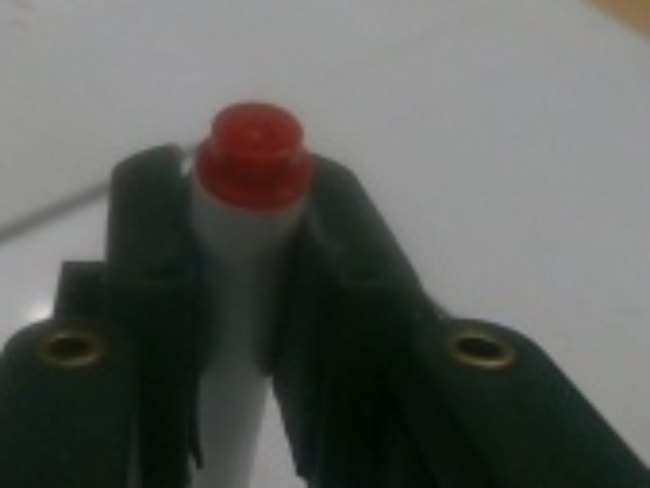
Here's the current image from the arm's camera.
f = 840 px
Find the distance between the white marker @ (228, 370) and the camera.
Roughly 0.097 m.

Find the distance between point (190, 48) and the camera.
Roughly 0.289 m.

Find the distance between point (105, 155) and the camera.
Roughly 0.241 m.

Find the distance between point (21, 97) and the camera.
Roughly 0.246 m.

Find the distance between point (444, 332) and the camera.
Roughly 0.078 m.

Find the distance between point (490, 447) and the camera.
Roughly 0.064 m.

